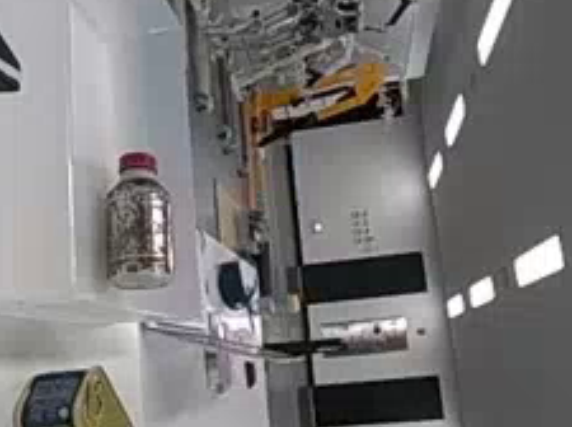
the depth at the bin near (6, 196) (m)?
0.324
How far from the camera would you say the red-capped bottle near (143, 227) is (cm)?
50.7
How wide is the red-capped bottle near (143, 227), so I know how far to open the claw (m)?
0.058
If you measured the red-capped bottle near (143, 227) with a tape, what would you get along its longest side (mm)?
134
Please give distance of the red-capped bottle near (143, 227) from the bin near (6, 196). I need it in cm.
18.7
